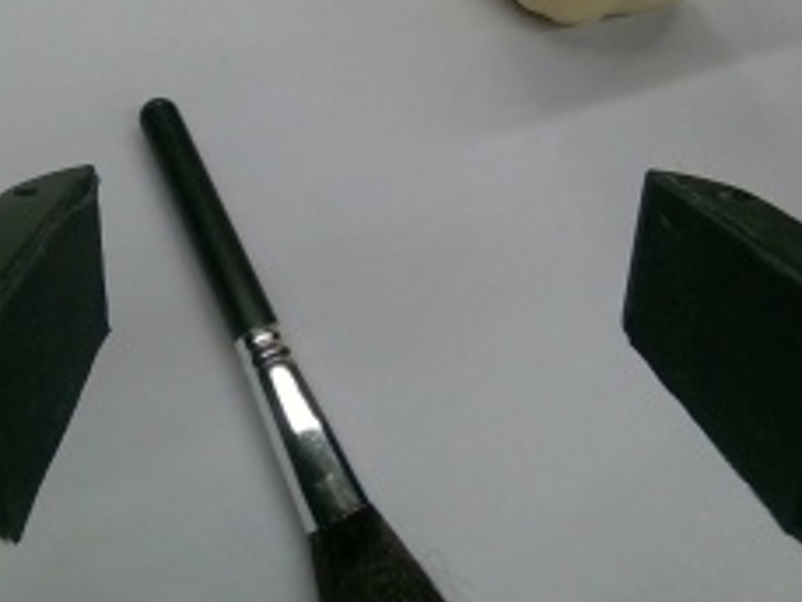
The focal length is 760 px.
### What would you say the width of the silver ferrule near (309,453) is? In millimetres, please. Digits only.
13

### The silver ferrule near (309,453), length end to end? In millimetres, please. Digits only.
46

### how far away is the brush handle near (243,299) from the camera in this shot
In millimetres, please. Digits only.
184

